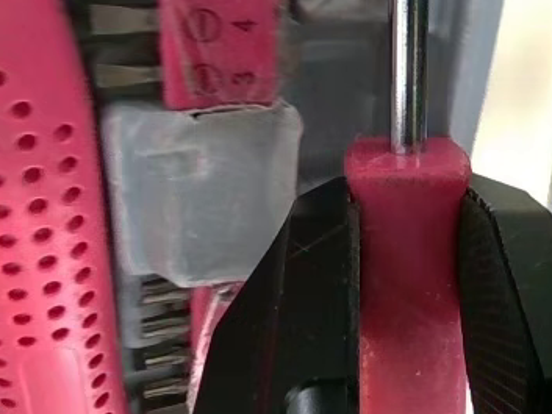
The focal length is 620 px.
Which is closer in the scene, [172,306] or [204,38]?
[204,38]

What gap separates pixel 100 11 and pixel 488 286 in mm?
62

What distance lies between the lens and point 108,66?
0.288ft

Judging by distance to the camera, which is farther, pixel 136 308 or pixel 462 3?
pixel 136 308

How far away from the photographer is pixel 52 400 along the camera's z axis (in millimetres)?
106

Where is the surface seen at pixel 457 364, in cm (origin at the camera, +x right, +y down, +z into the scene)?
(2.8, 2.5, 9.6)

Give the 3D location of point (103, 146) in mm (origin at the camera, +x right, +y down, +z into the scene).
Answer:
(-25, -9, 93)

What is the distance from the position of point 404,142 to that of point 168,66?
36 mm

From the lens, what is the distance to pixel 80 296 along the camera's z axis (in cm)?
10.0

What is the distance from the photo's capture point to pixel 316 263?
2.95 inches

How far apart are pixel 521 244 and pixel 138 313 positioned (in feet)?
0.227

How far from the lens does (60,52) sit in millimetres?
81

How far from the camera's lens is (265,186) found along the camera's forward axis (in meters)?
0.099

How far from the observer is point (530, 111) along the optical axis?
13.5 centimetres

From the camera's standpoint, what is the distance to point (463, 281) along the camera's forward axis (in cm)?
8.8

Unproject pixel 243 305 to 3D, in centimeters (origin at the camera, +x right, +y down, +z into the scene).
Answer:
(-0.4, 1.1, 7.4)

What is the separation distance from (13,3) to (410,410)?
8.1cm

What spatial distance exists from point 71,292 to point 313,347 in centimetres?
4.9

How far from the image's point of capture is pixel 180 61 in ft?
0.281

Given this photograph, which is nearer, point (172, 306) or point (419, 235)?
point (419, 235)

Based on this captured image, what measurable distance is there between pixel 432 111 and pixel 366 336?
0.038m
